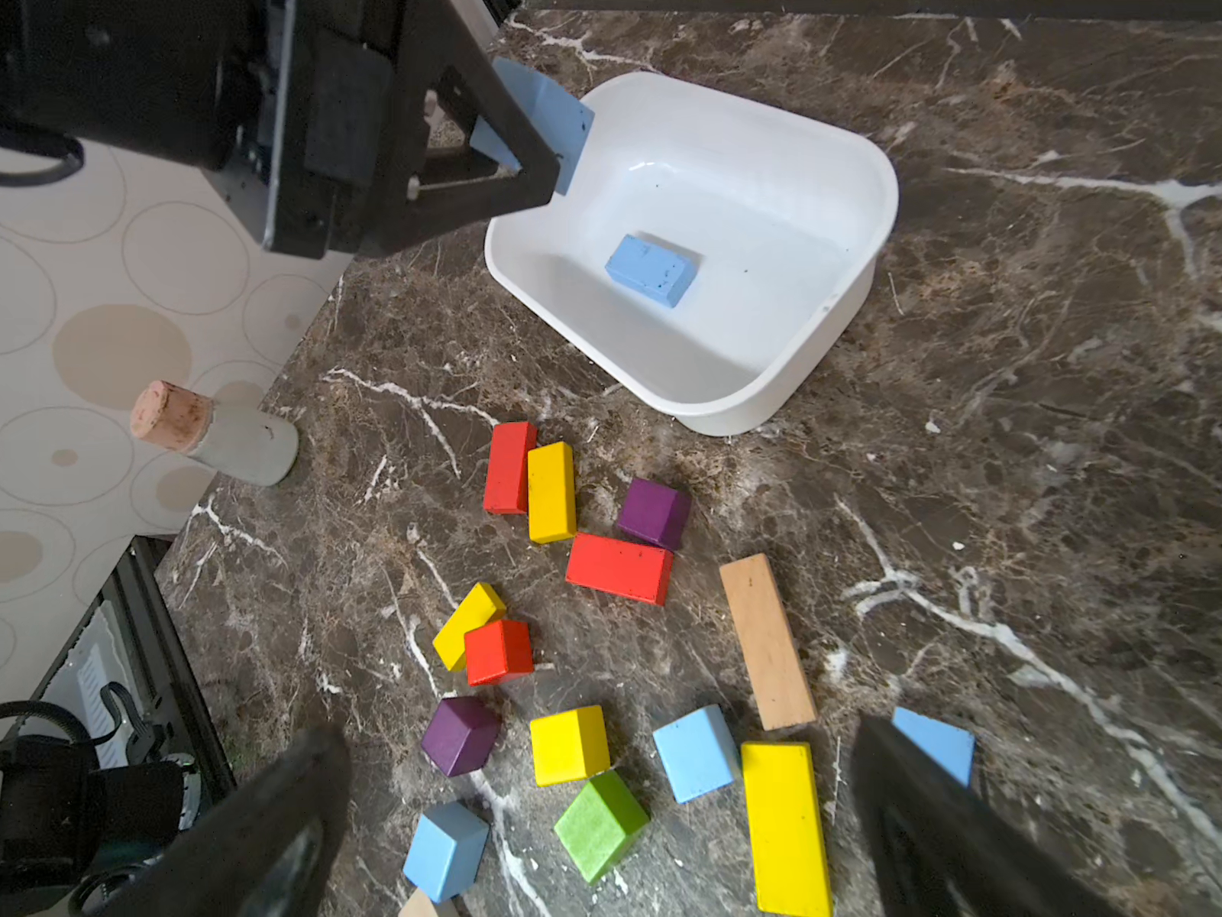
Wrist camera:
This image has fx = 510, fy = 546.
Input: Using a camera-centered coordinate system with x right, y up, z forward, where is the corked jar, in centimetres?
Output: (-32.8, 1.7, 44.3)
